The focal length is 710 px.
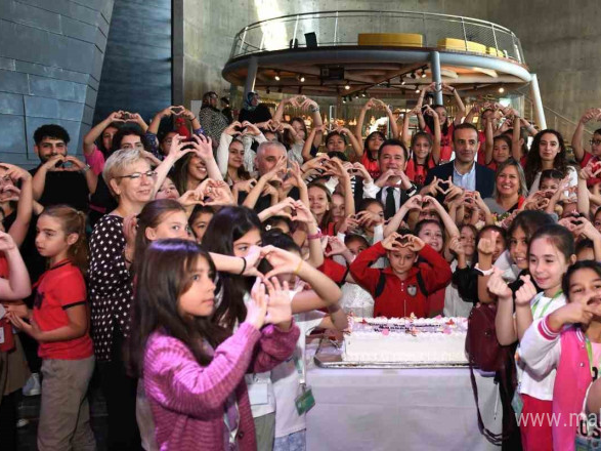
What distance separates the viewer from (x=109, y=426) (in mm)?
3557

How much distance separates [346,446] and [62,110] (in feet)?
17.3

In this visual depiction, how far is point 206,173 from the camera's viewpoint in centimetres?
494

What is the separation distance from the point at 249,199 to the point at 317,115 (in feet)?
10.2

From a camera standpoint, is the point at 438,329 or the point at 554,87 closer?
the point at 438,329

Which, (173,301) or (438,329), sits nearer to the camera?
(173,301)

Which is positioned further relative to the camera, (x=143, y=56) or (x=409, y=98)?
(x=409, y=98)

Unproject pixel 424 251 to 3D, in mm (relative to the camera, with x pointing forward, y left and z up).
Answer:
(4224, -747, -158)

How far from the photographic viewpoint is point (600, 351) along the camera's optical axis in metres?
2.69

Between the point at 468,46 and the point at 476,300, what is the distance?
34.0 ft

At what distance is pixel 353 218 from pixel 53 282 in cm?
207

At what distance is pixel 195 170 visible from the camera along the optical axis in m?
4.87

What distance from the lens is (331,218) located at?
532 cm

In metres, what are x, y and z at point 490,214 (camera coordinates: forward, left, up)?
(4.90, -1.34, 0.08)

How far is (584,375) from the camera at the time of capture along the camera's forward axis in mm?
2636

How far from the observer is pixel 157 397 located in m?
2.24

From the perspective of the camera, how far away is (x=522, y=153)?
8193 millimetres

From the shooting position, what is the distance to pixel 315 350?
3515 millimetres

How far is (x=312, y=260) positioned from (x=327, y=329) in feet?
1.20

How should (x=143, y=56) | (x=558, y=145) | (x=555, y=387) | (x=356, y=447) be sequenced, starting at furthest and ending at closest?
(x=143, y=56), (x=558, y=145), (x=356, y=447), (x=555, y=387)

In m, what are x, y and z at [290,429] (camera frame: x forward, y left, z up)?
(2.93, 0.04, -0.85)

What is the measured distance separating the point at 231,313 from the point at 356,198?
3415 mm

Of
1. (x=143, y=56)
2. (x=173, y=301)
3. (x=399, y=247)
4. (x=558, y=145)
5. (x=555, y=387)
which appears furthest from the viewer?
(x=143, y=56)
